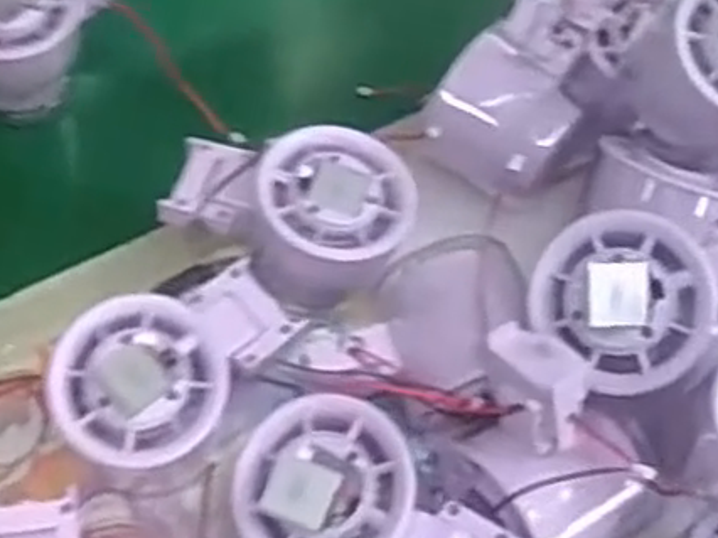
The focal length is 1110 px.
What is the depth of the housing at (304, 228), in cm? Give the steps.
Edges: (159, 216), (416, 216)
Physical size ≈ 10.0 cm
Size in pixels = 416 − 159 = 257 px
Depth = focal length × physical size ÷ size in pixels = 1110 × 10.0 ÷ 257 = 43.2 cm
